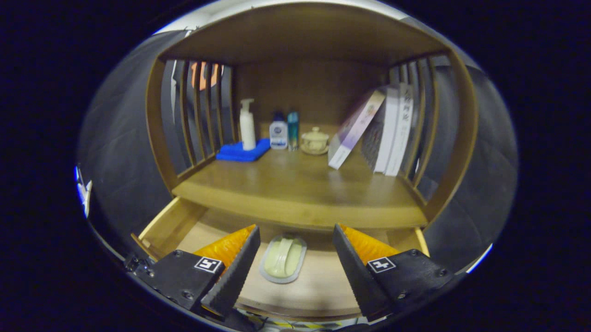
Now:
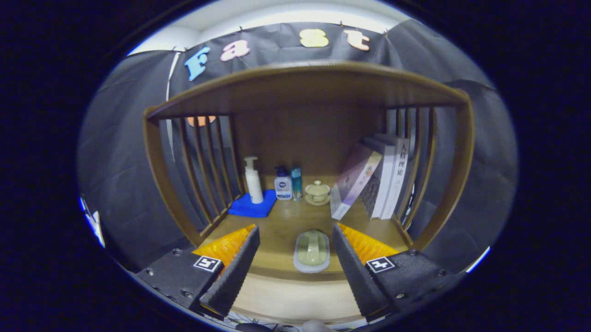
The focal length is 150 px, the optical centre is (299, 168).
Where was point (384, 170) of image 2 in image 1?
[388, 113]
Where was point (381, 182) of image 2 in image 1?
[384, 128]
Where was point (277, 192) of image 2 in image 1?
[272, 139]
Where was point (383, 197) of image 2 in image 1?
[388, 146]
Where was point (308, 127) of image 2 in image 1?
[310, 76]
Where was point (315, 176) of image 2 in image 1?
[314, 124]
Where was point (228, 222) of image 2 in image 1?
[214, 166]
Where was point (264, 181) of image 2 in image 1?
[259, 128]
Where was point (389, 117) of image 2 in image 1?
[392, 73]
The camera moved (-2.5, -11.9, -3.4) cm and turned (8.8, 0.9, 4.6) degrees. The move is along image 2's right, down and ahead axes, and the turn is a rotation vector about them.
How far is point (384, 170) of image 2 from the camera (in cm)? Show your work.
Match in image 1: (388, 113)
Lens distortion: too large to triangulate
Depth by eye: about 31.0 cm
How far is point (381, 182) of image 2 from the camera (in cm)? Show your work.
Match in image 1: (384, 128)
Lens distortion: too large to triangulate
Depth by eye: about 32.2 cm
